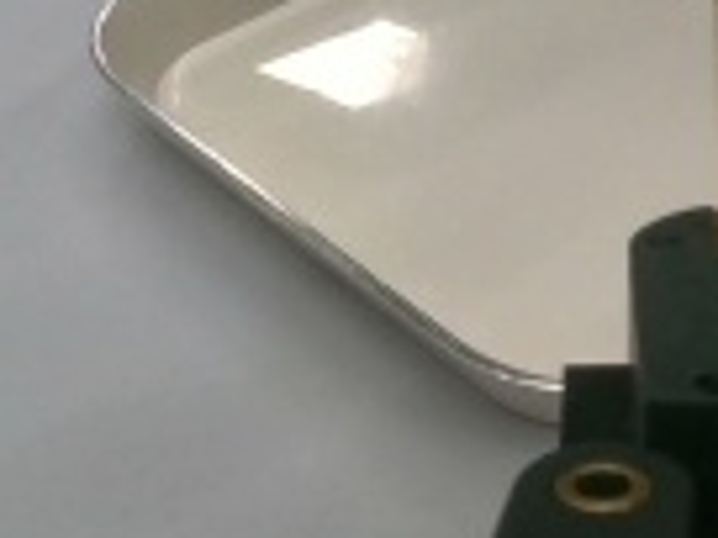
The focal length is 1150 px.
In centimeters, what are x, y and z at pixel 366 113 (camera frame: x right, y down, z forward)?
(0.2, -3.2, 23.8)

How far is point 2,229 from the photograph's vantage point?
225 mm

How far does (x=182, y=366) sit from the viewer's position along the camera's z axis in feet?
0.647

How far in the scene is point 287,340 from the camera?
0.199 m

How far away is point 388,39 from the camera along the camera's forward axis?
0.838 feet

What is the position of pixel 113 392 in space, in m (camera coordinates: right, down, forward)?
(-0.038, 0.020, 0.194)

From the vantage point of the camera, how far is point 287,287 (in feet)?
0.682

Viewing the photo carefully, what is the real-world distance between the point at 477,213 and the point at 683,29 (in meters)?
0.078

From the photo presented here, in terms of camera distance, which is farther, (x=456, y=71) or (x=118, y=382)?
(x=456, y=71)

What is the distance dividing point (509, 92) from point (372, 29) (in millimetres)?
38

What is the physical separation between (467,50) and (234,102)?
0.166 ft

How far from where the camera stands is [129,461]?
0.185 m

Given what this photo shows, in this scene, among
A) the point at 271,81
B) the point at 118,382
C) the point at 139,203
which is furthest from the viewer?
the point at 271,81

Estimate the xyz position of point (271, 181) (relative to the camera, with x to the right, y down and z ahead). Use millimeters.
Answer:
(-15, -17, 224)

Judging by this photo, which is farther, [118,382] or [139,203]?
[139,203]

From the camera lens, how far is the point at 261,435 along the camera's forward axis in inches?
7.30

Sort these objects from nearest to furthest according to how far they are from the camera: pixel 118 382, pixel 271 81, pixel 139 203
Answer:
pixel 118 382 → pixel 139 203 → pixel 271 81

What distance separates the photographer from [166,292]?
8.24 inches

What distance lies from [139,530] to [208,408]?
0.023 metres

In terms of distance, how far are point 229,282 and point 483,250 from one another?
0.045 metres

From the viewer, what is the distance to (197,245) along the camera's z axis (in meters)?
0.217
